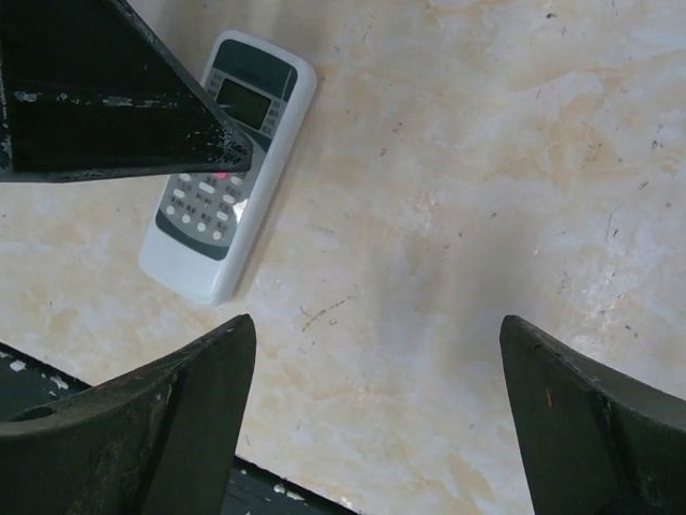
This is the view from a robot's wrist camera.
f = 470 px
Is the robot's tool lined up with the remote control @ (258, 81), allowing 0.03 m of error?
no
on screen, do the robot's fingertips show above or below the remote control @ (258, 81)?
The robot's fingertips appear below the remote control @ (258, 81) in the photo.
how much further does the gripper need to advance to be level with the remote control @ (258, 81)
Around 5.0 in forward.
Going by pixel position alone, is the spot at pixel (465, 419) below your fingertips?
Yes.
